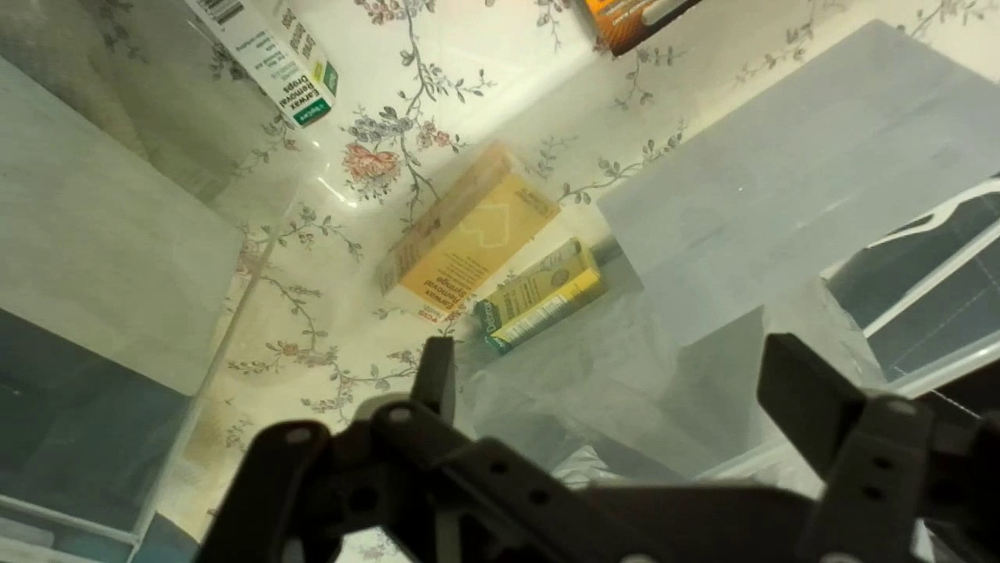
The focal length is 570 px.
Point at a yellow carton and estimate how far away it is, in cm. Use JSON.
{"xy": [463, 239], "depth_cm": 38.4}
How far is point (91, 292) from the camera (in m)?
0.203
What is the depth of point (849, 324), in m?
0.425
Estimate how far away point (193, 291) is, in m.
0.243
